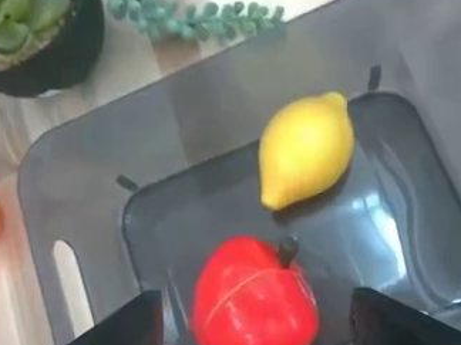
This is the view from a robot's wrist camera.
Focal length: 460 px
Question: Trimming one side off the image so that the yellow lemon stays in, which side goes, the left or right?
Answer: left

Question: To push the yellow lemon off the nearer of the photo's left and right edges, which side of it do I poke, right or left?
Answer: left

